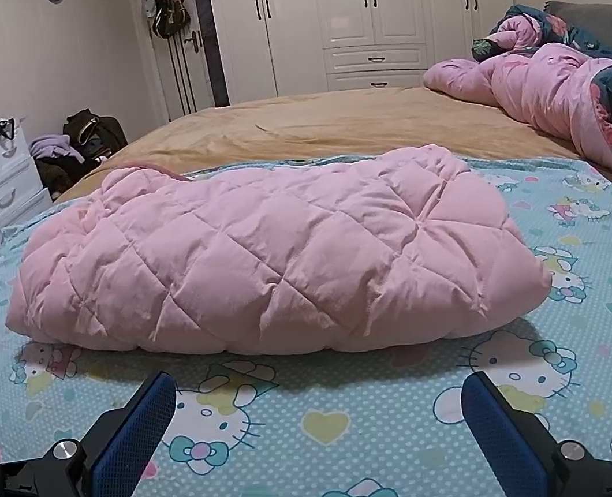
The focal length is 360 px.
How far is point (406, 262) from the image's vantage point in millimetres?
264

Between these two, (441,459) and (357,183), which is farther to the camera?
(357,183)

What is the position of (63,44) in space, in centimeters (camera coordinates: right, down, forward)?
(-181.4, -157.0, 185.8)

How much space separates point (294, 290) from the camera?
10.29 inches

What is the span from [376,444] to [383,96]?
1572mm

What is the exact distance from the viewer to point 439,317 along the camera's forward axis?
0.797 feet

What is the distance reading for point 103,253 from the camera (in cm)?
31.0

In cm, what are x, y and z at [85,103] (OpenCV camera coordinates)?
(-172.6, -117.0, 222.3)

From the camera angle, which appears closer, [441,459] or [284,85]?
[441,459]

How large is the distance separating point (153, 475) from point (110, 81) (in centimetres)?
326.6

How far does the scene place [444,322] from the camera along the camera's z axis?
0.244 m

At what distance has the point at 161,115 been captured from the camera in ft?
10.812

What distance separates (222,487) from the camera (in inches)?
7.84

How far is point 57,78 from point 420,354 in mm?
2818

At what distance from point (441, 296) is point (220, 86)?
2934 mm

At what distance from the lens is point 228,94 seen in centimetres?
266.8

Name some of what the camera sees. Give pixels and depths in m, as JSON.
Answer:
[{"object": "pink quilted garment", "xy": [276, 256], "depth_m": 0.278}, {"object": "crumpled pink duvet", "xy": [553, 94], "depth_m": 0.705}]

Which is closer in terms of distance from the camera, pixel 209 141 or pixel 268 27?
pixel 209 141
